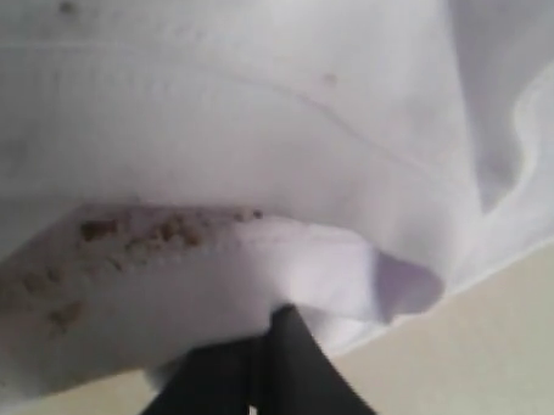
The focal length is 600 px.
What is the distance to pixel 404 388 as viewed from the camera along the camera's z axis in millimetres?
148

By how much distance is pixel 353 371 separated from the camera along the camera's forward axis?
0.14 m

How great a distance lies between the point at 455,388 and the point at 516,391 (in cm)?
1.6

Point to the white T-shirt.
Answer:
(229, 151)

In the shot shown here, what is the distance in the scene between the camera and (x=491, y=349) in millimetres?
151

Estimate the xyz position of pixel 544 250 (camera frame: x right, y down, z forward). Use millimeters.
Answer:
(65, 10, 151)

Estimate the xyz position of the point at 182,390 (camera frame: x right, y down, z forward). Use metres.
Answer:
(-0.013, 0.025, 0.084)

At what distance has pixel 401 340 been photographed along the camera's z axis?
0.15 meters

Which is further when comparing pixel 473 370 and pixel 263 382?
pixel 473 370

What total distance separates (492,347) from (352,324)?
38 mm

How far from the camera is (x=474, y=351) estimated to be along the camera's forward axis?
150 mm

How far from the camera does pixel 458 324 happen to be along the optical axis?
149mm

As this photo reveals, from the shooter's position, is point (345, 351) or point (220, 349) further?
point (345, 351)

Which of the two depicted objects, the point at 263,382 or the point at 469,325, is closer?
the point at 263,382

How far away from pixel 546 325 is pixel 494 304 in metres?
0.01

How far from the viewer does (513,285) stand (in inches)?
5.92

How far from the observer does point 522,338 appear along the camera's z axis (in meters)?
0.15

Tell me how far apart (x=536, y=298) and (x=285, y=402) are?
94mm
